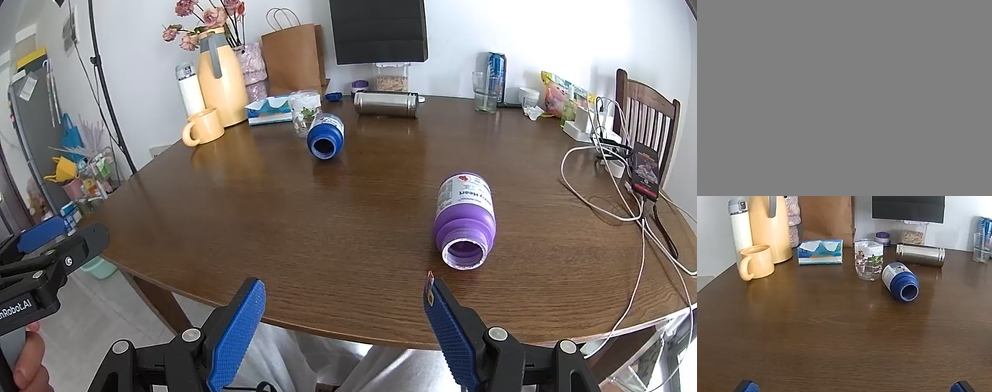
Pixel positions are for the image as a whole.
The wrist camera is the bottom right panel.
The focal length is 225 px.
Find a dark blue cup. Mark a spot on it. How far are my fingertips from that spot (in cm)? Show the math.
Where the fingertips would meet: at (853, 376), depth ~ 13.1 cm
Dark blue cup: at (901, 282), depth ~ 42.9 cm
Forward = object depth - fingertip depth = 42.9 - 13.1 = 29.8 cm
Right of the fingertips ~ 9.3 cm
Down from the fingertips ~ -10.4 cm
Distance = sqrt(forward**2 + right**2 + down**2) = sqrt(29.8**2 + 9.3**2 + (-10.4)**2) = 32.9 cm
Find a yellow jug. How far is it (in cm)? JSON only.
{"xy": [768, 220], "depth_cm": 58.6}
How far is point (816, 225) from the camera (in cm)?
80.0
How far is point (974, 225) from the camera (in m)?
0.782
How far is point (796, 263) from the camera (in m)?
0.671
